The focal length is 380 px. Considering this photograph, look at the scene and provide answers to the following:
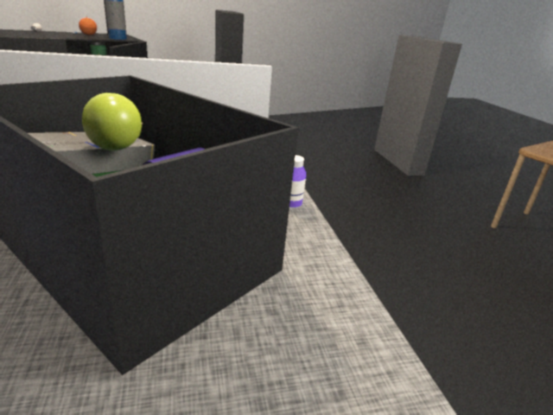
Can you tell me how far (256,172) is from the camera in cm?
44.1

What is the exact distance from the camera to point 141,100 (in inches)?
26.52

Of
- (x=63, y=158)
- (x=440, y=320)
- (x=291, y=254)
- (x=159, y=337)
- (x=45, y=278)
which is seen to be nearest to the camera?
(x=63, y=158)

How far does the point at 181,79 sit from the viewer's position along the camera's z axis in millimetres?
1111

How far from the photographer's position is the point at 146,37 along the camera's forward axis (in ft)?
9.830

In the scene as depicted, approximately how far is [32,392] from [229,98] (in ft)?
3.122

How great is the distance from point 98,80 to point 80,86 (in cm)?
3.2

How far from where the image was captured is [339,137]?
11.399 ft

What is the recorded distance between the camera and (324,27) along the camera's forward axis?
386.3 centimetres

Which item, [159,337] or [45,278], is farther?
[45,278]

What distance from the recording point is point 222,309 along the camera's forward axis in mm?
491

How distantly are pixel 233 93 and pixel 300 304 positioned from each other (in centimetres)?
82.4

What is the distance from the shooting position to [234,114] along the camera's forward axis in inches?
20.93

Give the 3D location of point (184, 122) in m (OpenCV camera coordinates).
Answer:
(-0.148, -0.137, 0.612)

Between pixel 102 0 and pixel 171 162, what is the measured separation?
3.021 meters

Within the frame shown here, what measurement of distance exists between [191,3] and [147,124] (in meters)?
2.852

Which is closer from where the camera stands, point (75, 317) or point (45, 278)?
point (75, 317)

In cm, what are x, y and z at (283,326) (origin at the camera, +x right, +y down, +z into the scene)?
(0.9, 14.8, 47.5)

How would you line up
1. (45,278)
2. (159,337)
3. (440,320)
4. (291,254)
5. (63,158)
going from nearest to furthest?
(63,158) < (159,337) < (45,278) < (291,254) < (440,320)

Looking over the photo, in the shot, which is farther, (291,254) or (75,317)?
(291,254)

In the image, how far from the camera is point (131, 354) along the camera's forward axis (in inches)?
15.48

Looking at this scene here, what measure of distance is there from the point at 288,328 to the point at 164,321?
15.0cm

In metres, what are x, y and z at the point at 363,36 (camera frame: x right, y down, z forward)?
(0.956, -1.878, 4.193)
